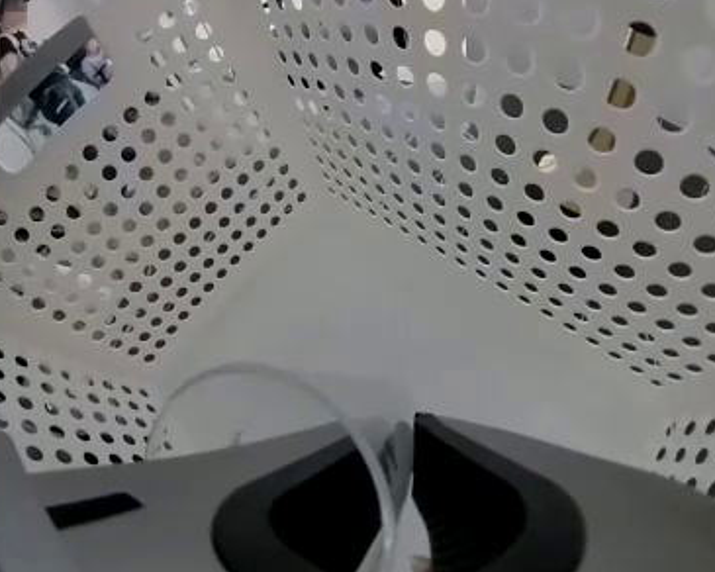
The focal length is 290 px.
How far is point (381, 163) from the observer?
0.170 m

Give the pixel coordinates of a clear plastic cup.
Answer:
[210,398]

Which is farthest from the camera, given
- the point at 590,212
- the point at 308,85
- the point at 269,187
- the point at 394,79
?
the point at 269,187

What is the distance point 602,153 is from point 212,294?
272mm

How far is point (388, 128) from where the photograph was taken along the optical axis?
0.139m

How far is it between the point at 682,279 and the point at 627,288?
26mm

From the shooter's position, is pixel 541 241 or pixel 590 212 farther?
pixel 541 241

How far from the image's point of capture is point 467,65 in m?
0.083

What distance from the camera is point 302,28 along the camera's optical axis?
0.401ft

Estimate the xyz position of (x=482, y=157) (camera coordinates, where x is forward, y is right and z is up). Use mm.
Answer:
(110, 51, 54)

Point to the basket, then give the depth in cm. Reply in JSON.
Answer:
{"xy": [572, 169], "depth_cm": 8.2}

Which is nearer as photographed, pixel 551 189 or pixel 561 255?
pixel 551 189

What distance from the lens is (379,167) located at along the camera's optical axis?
0.573 feet

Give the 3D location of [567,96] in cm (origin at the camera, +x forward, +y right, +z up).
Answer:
(6.5, 6.1, 5.8)

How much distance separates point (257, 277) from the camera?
0.261 metres

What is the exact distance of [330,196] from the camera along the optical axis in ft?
0.838

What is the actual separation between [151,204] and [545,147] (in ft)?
0.709

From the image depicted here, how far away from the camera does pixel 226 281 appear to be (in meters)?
0.249
